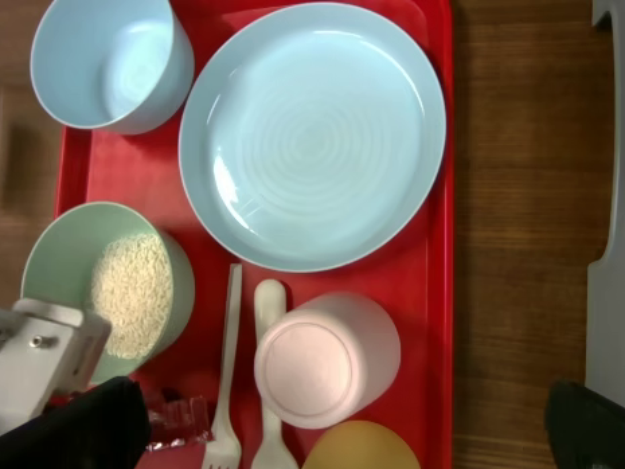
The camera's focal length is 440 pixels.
**Question:** what's the forward distance to the plate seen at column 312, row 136 from the fingertips along the gripper's axis
1: 0.124 metres 2: 0.064 metres 3: 0.465 metres 4: 0.240 metres
**Answer:** 4: 0.240 metres

**Question:** Estimate the left/right move needed to align the gripper with the plate.
1: 0.025 metres to the right 2: 0.025 metres to the left
**Answer:** 2: 0.025 metres to the left

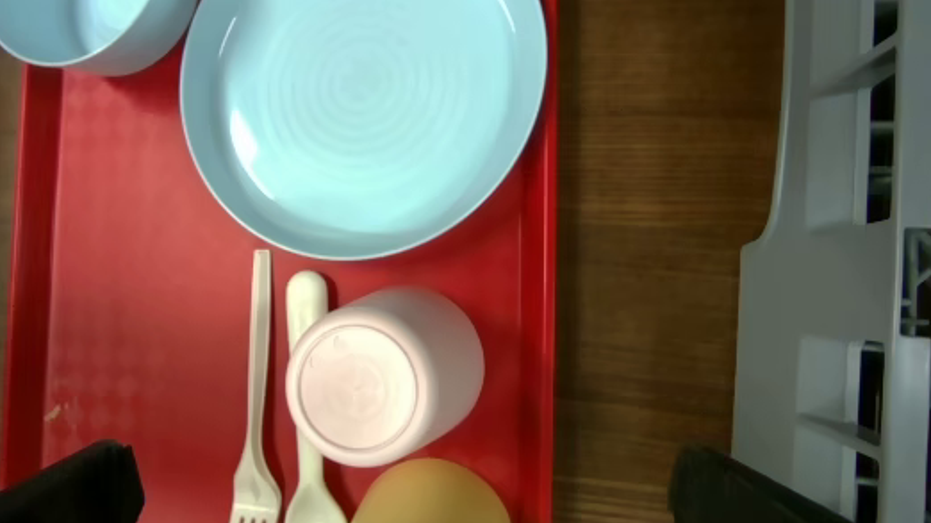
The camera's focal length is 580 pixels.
**Question:** what's the forward distance to the plate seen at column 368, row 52 from the fingertips along the gripper's axis
1: 0.243 metres 2: 0.159 metres
**Answer:** 1: 0.243 metres

**Question:** Estimate the left/right move needed to align the gripper with the plate.
1: 0.020 metres to the left 2: 0.020 metres to the right
**Answer:** 1: 0.020 metres to the left

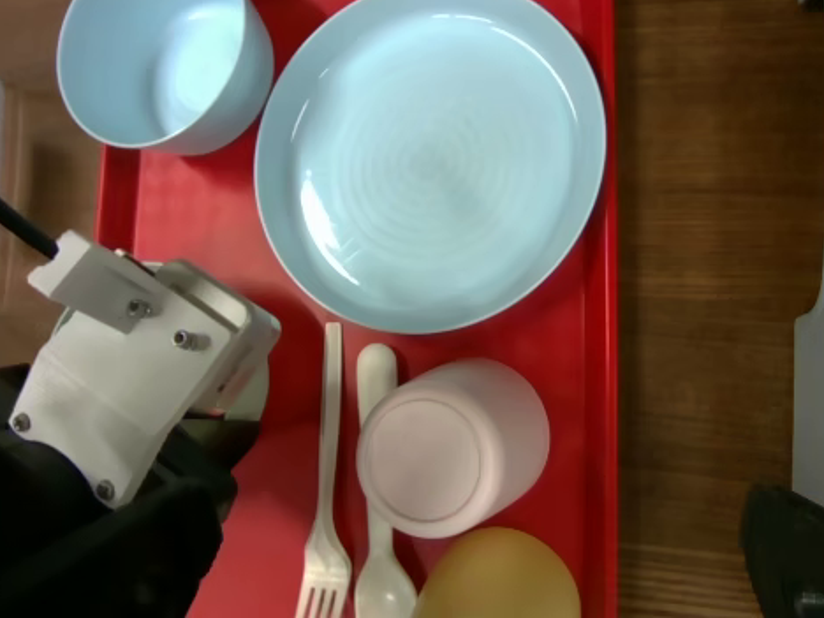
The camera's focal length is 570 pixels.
**Question:** what's the forward distance to the plate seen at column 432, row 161 from the fingertips along the gripper's axis
1: 0.369 metres 2: 0.238 metres
**Answer:** 2: 0.238 metres

**Question:** Estimate the left/right move needed to align the gripper with the plate.
1: 0.027 metres to the left 2: 0.027 metres to the right
**Answer:** 1: 0.027 metres to the left

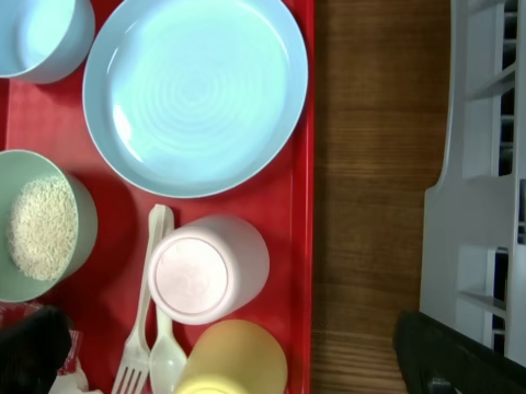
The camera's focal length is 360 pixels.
**Question:** what's the forward distance to the plate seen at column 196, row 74 from the fingertips along the gripper's axis
1: 0.065 metres 2: 0.242 metres 3: 0.157 metres 4: 0.101 metres
**Answer:** 2: 0.242 metres

**Question:** Estimate the left/right move needed to align the gripper with the plate.
1: 0.031 metres to the right 2: 0.031 metres to the left
**Answer:** 2: 0.031 metres to the left

